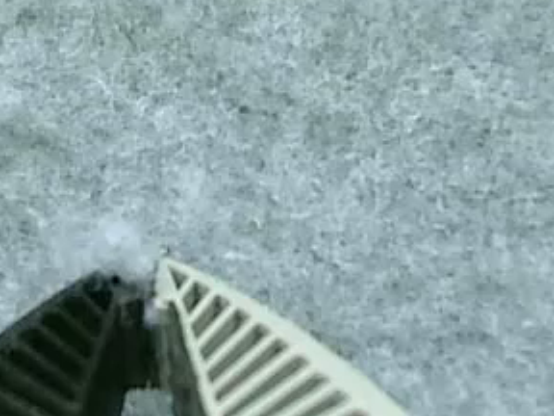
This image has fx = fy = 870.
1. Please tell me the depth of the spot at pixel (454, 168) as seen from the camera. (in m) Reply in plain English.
In this image, the depth of the spot at pixel (454, 168) is roughly 0.136 m.
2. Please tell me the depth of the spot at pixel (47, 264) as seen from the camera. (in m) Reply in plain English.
In this image, the depth of the spot at pixel (47, 264) is roughly 0.137 m.
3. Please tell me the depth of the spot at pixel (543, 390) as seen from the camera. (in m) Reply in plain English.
In this image, the depth of the spot at pixel (543, 390) is roughly 0.135 m.
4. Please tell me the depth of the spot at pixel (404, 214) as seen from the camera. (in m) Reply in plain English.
In this image, the depth of the spot at pixel (404, 214) is roughly 0.136 m.
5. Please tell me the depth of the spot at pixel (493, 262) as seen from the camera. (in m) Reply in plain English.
In this image, the depth of the spot at pixel (493, 262) is roughly 0.136 m.
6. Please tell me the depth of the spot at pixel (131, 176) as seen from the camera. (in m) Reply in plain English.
In this image, the depth of the spot at pixel (131, 176) is roughly 0.138 m.
